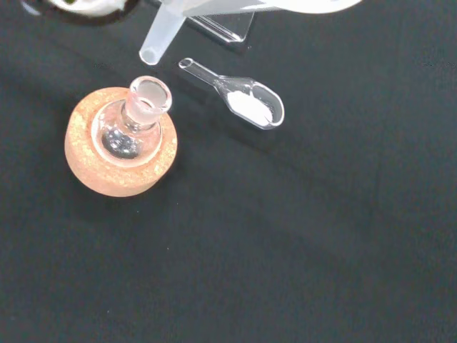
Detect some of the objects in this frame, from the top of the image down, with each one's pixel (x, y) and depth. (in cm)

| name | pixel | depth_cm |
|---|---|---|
| clear plastic tray | [229, 28] | 43.4 |
| glass weighing funnel | [248, 98] | 40.6 |
| glass round-bottom flask | [127, 132] | 30.0 |

